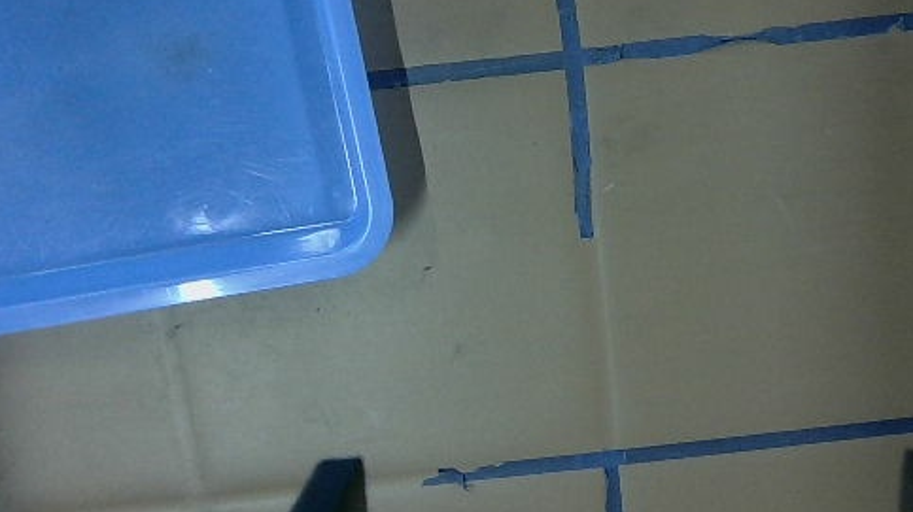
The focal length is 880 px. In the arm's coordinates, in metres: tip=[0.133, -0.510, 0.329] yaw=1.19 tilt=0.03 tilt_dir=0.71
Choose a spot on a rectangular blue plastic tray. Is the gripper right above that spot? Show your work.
Rectangular blue plastic tray: pixel (167, 136)
Where the gripper would land: (570, 186)
Offset right in the picture ≈ -0.219 m
Offset up in the picture ≈ 0.034 m
Picture right, in the arm's axes = (cos(yaw), sin(yaw)) = (cos(1.19), sin(1.19)) = (0.372, 0.928)
Picture up, in the arm's axes = (-sin(yaw), cos(yaw)) = (-0.928, 0.372)
Move = offset right × picture right + offset up × picture up = -0.219 × (0.372, 0.928) + 0.034 × (-0.928, 0.372) = (-0.113, -0.191) m
New position = tip + move = (0.133, -0.510) + (-0.113, -0.191) = (0.020, -0.701) m
Distance to move = √((-0.113)² + (-0.191)²) = 0.222 m
Lined up (within 0.02 m)? 0.222 ≥ 0.02, so no
